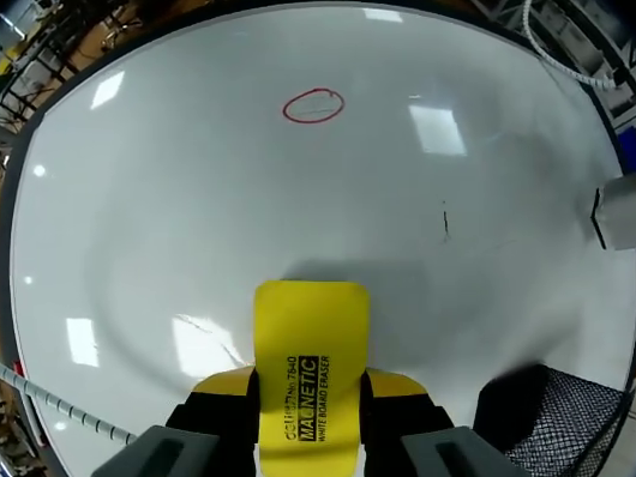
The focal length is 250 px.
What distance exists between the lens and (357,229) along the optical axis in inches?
5.26

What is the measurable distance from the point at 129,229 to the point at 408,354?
18.9cm

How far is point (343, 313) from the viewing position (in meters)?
0.10

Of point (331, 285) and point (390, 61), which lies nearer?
point (331, 285)

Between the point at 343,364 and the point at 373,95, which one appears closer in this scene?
the point at 343,364

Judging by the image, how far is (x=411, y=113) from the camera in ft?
0.48

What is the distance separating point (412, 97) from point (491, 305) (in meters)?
0.15

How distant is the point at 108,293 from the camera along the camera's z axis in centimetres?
12.6

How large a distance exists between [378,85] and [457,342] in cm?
17.4

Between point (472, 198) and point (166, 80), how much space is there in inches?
9.75

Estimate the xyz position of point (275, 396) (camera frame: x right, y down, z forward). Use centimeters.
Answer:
(-1.7, 6.2, 8.4)

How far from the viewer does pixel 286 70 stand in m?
0.15

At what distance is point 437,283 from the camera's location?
12.9 centimetres

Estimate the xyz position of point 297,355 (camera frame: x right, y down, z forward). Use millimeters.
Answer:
(-8, 45, 90)

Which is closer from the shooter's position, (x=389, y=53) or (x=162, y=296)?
(x=162, y=296)

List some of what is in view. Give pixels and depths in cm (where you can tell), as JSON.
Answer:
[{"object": "black mesh basket", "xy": [562, 432]}, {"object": "eraser", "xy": [312, 354], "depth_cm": 9.0}]

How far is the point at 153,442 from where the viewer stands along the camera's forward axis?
1.47 inches

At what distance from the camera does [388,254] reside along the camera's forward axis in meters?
0.13
